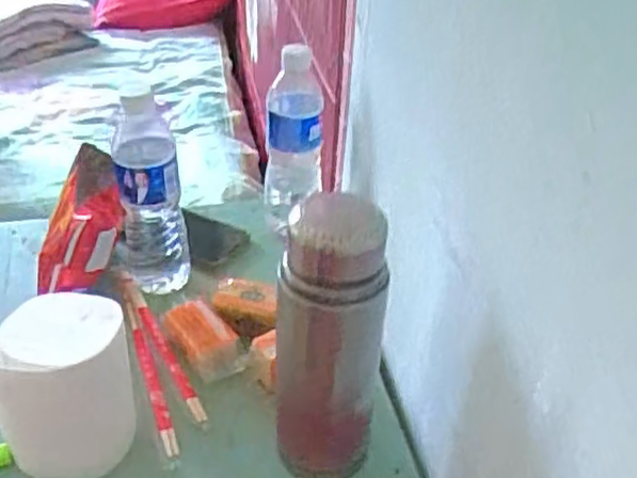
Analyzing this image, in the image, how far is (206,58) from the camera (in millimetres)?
1738

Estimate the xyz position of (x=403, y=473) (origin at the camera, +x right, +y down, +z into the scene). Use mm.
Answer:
(71, 194, 616)

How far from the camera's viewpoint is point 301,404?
56.9 cm

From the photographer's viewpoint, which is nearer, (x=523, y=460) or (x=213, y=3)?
(x=523, y=460)

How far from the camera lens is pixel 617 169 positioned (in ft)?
1.617

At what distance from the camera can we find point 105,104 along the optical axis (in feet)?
5.025

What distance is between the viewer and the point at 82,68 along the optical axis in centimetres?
168.8

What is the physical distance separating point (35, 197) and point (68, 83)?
0.457 m

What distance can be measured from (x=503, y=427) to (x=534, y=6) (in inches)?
10.39

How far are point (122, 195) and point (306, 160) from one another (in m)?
0.206

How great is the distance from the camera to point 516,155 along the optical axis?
1.672ft

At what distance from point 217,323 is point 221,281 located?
0.156 feet

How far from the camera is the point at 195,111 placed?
58.63 inches

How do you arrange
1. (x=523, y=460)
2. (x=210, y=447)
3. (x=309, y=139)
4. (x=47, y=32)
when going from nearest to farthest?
(x=523, y=460)
(x=210, y=447)
(x=309, y=139)
(x=47, y=32)

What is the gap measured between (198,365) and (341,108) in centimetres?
32.7

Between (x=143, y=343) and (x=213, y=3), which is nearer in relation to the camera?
(x=143, y=343)

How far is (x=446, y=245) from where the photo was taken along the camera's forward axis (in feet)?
1.818

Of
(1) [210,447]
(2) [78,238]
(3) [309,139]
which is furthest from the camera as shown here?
(3) [309,139]

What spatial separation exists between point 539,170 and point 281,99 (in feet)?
1.253

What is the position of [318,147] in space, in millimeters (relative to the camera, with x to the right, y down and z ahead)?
(0, -100, 813)

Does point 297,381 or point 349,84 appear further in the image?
point 349,84

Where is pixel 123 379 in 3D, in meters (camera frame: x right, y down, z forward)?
(-0.161, 0.115, 0.599)

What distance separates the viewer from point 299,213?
0.509 meters
